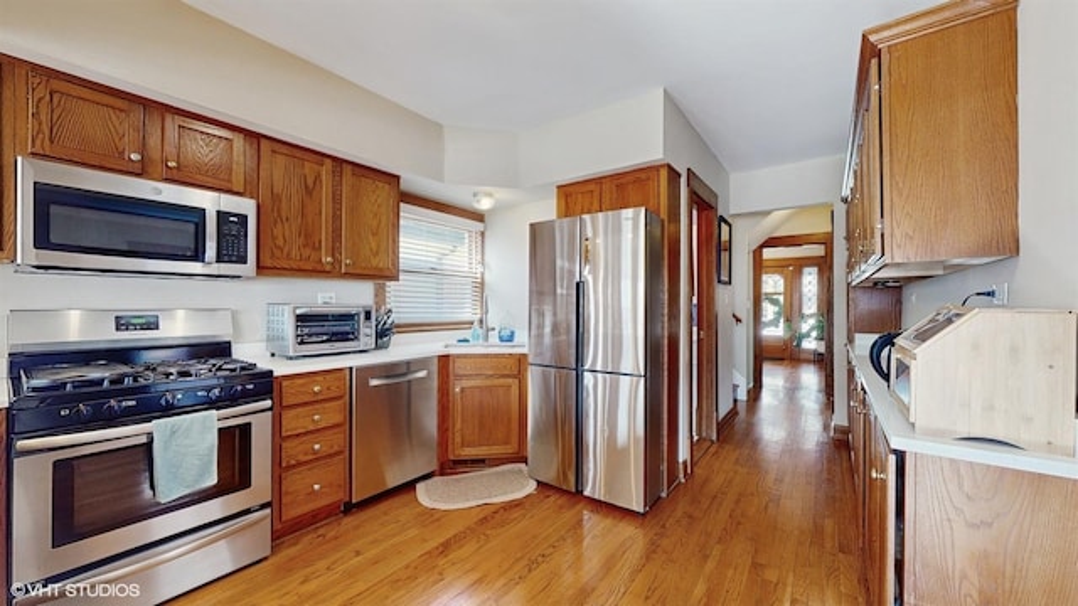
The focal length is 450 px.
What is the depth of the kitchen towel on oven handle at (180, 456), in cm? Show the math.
Endpoints: (184, 414), (184, 496)
Physical size ~ 34.5 cm
Apparent size = 496 - 414 = 82 px
Depth = focal length * physical size / apparent size = 450 * 34.5 / 82 = 189.3 cm
